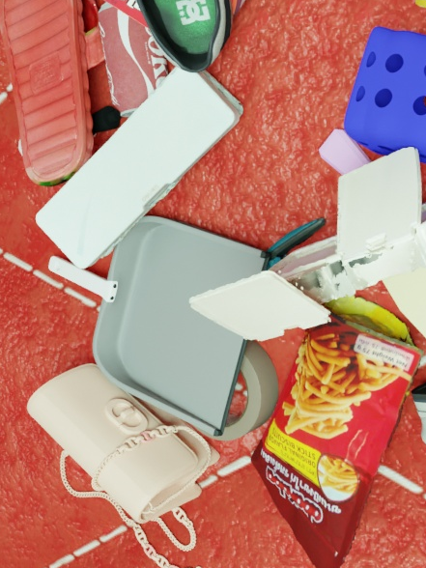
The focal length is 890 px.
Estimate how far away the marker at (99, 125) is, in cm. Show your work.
Edge pixels: (19, 148), (121, 114)
Physical size parallel to the image plane ≈ 10.4 cm
Size in pixels = √((121 − 19)² + (148 − 114)²) = 108 px
Depth = focal length × physical size / size in pixels = 890 × 10.4 / 108 = 85.7 cm
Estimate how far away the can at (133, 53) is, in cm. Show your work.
Edge pixels: (109, 3), (127, 117)
Physical size parallel to the image plane ≈ 10.3 cm
Size in pixels = √((127 − 109)² + (117 − 3)²) = 115 px
Depth = focal length × physical size / size in pixels = 890 × 10.3 / 115 = 79.7 cm
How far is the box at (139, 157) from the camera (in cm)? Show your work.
Edge pixels: (220, 83), (58, 248)
Physical size parallel to the image plane ≈ 19.8 cm
Size in pixels = √((220 − 58)² + (248 − 83)²) = 231 px
Depth = focal length × physical size / size in pixels = 890 × 19.8 / 231 = 76.3 cm
